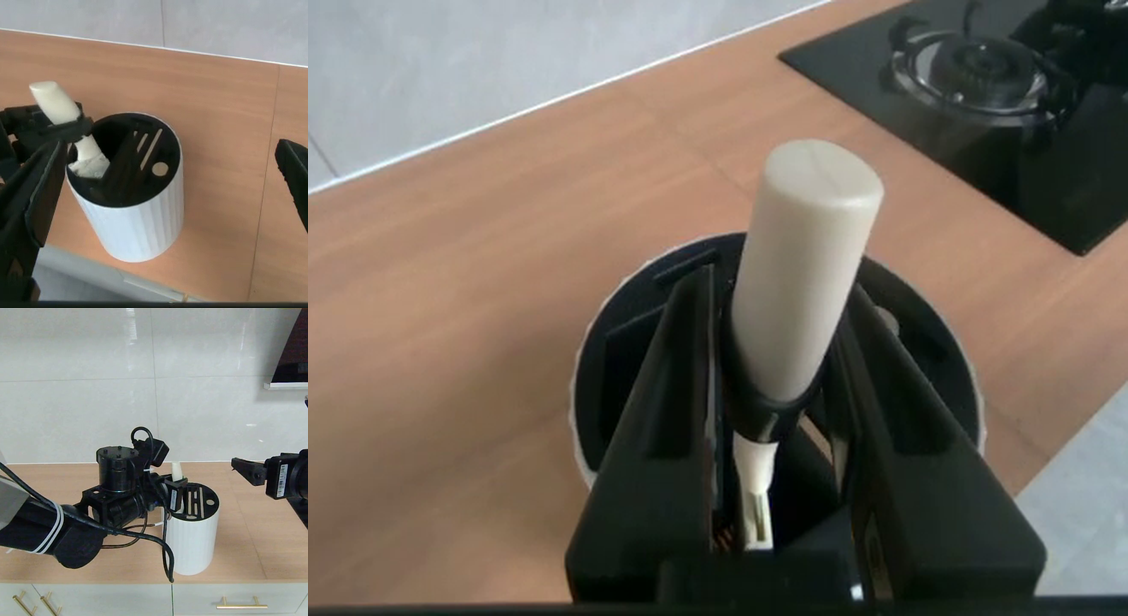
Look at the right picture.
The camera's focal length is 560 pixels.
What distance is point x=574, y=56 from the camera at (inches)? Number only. 25.0
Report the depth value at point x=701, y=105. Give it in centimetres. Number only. 66.0
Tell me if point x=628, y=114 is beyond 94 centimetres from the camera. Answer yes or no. No
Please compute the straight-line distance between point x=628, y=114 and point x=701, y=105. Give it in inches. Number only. 3.5
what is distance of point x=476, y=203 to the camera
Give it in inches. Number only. 21.1
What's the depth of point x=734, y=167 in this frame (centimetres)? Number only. 58.9
